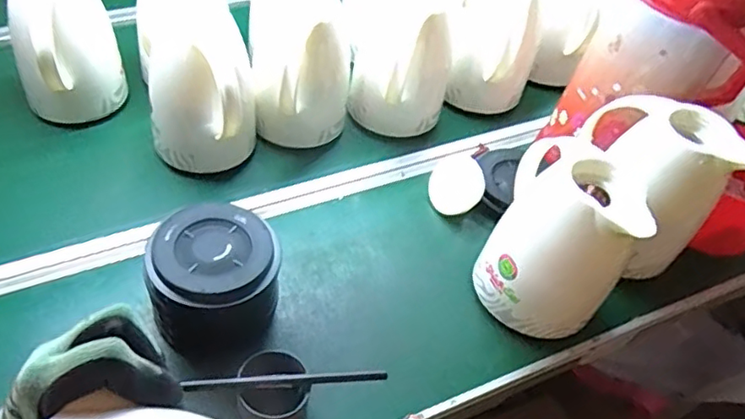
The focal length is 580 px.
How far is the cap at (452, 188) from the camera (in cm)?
85.0
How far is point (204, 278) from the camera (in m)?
0.61
